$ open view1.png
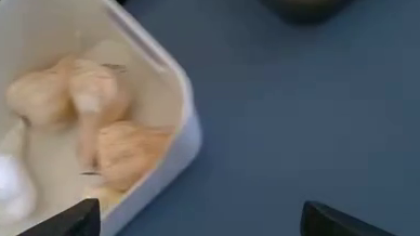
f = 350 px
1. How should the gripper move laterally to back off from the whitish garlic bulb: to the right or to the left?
right
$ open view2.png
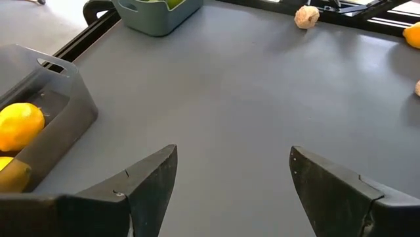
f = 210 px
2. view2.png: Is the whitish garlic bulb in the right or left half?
right
